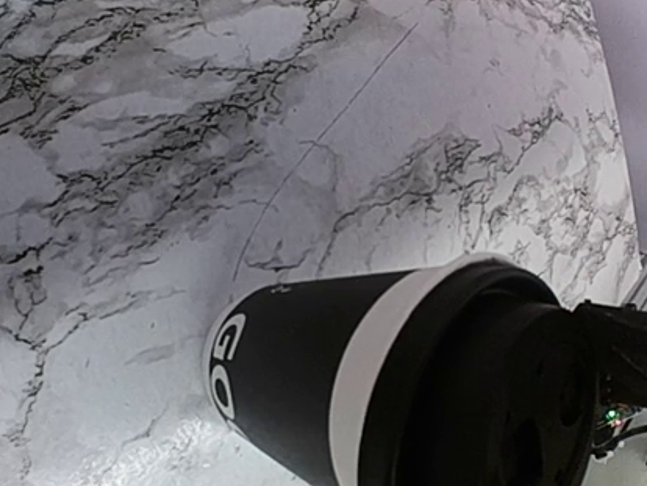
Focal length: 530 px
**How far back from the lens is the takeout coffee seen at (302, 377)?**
Around 0.128 meters.

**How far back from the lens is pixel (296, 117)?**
Around 0.233 meters.

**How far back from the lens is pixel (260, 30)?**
Around 0.222 meters.

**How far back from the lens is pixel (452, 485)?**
Around 0.096 meters.

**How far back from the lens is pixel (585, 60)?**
Around 0.456 meters.

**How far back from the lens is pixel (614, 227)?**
Around 0.486 meters.

